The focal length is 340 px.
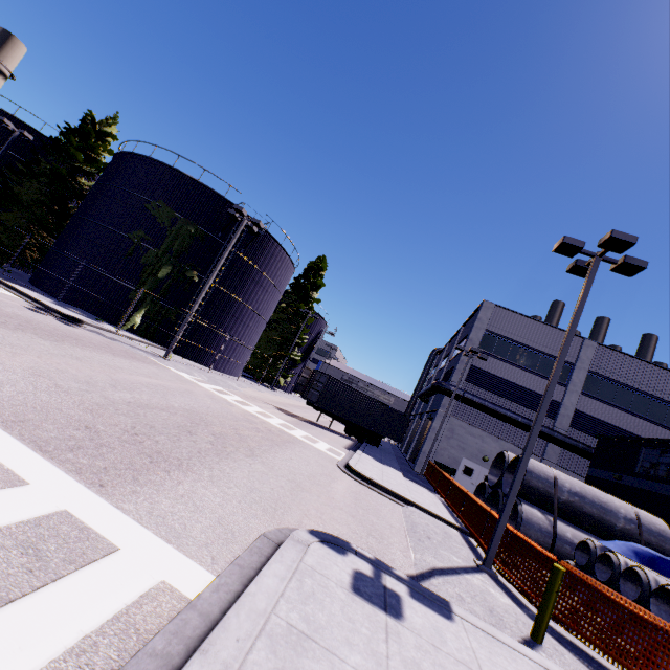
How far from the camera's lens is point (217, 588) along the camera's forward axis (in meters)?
3.58

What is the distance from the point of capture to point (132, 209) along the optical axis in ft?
79.4

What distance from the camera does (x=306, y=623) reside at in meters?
3.41

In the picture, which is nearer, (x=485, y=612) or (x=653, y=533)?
(x=485, y=612)

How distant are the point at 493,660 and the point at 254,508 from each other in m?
4.11

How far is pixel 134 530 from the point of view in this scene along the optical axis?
156 inches

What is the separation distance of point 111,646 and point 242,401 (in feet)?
54.7

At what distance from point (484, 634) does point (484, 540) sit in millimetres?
6610

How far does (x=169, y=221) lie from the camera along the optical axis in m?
24.3

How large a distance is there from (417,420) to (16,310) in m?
37.4

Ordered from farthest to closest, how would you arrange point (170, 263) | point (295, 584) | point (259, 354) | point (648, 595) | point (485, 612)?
point (259, 354) > point (170, 263) > point (648, 595) > point (485, 612) > point (295, 584)

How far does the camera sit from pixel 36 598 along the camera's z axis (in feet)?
8.65

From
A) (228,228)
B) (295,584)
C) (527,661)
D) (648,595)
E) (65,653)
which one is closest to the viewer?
(65,653)

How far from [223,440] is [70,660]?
729 centimetres

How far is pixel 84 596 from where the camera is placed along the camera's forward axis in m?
2.85

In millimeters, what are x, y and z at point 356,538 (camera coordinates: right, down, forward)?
(453, 4295, 7066)

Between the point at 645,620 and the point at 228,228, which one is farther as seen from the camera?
the point at 228,228

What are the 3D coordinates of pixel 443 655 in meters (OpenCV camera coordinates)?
(1.29, 3.82, 3.99)

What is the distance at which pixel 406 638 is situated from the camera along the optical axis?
13.1 feet

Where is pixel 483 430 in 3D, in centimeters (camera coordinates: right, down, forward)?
(1136, 735, 2569)

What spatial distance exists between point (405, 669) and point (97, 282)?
27109 millimetres

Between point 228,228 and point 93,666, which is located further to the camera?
point 228,228

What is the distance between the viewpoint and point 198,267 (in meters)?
25.1
